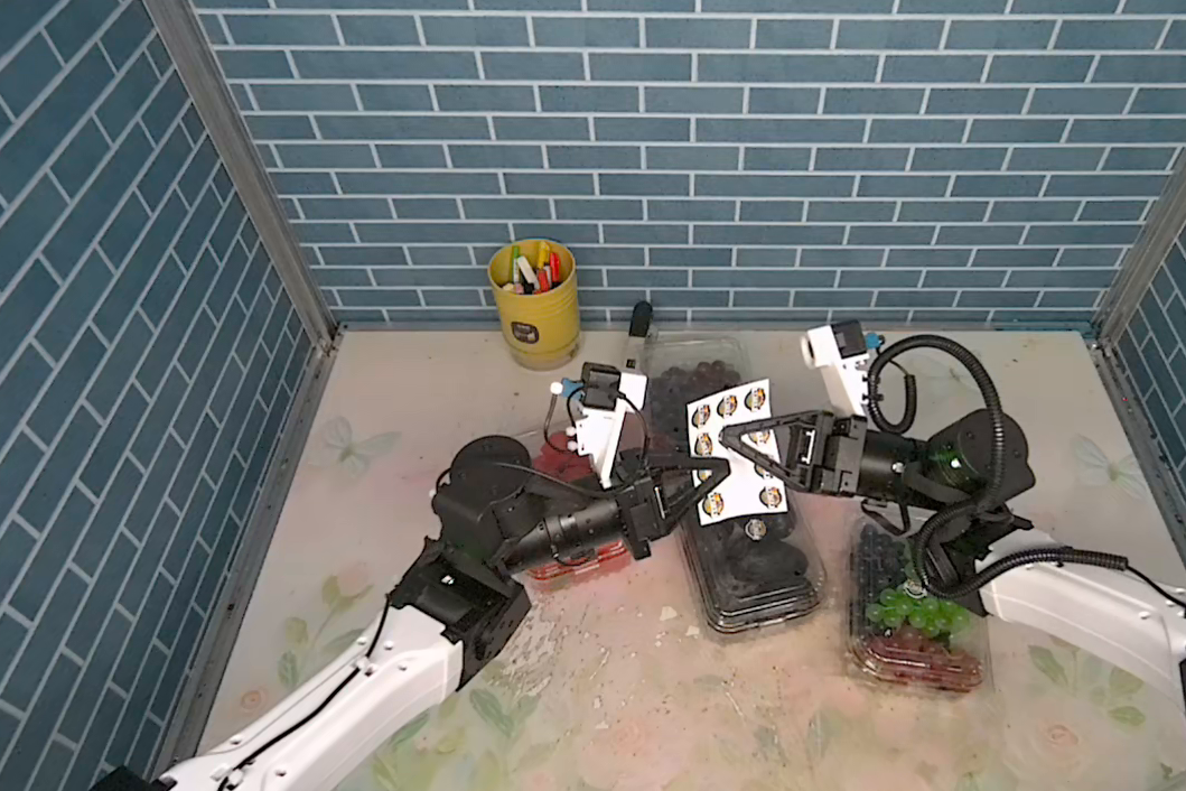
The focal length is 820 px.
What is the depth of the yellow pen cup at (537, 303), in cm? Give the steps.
Actual size: about 10.6 cm
Opposite edges: (496, 303), (578, 303)
Apparent size = 578 - 496 = 82 px
Depth = focal length * actual size / apparent size = 820 * 10.6 / 82 = 106.0 cm
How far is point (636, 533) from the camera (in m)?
0.618
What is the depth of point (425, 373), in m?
1.190
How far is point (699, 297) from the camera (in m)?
1.237
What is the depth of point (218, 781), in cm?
43.5
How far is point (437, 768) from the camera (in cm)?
83.9
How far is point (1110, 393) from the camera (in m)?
1.182
